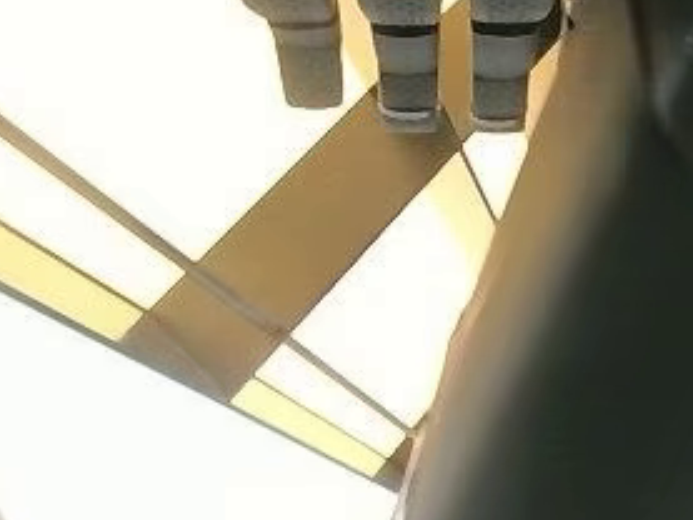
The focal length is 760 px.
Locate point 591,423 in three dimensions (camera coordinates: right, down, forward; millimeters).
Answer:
(21, 15, 66)

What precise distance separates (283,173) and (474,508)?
66.5 centimetres

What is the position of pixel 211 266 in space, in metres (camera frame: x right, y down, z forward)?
(-0.122, 0.005, 0.754)

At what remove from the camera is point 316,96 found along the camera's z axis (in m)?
0.157

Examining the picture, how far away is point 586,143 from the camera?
0.194 ft

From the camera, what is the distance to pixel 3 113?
523 millimetres

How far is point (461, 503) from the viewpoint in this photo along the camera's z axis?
8.0 cm

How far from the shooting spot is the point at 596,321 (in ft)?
0.203

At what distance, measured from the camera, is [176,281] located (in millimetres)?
704

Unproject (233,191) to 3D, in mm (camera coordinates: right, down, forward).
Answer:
(-97, -61, 703)

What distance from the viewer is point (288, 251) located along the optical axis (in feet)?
2.363

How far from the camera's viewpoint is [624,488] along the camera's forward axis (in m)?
0.068

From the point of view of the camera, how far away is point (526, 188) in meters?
0.070
